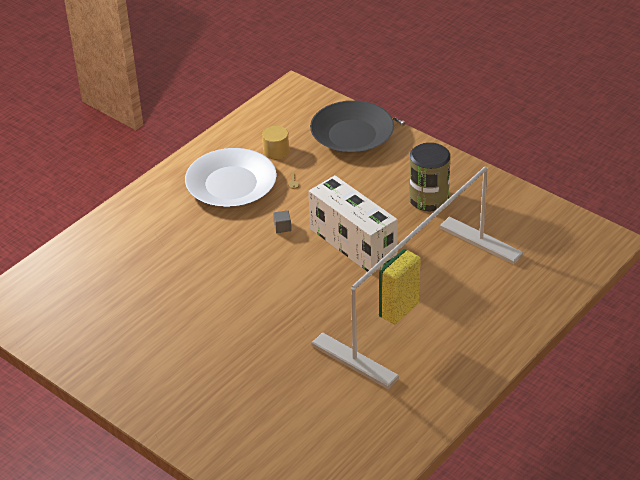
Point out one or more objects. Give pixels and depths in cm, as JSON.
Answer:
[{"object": "can", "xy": [429, 176], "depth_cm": 255.4}, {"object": "plate", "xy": [230, 177], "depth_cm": 269.8}]

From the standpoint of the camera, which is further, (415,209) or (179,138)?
(179,138)

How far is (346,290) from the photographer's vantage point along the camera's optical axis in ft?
8.091

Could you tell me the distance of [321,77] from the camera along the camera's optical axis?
424.2 cm

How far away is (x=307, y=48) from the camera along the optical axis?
435.7cm

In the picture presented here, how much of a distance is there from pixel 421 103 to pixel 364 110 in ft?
4.368

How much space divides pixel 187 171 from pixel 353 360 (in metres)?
0.579

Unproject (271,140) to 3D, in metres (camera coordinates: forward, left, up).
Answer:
(2.714, 0.093, 0.191)

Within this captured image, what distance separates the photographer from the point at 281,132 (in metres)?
2.731

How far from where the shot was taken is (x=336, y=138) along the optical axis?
2.778 meters

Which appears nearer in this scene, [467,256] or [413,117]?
[467,256]

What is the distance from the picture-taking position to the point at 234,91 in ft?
13.786

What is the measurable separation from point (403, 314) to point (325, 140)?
0.552 m

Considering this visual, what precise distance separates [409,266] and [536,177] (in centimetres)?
166.8

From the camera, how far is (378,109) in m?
2.813

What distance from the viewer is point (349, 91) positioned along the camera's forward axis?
4.185 m

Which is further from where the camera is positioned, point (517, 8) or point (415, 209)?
point (517, 8)

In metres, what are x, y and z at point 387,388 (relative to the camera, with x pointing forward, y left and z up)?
(2.290, -0.109, -0.241)
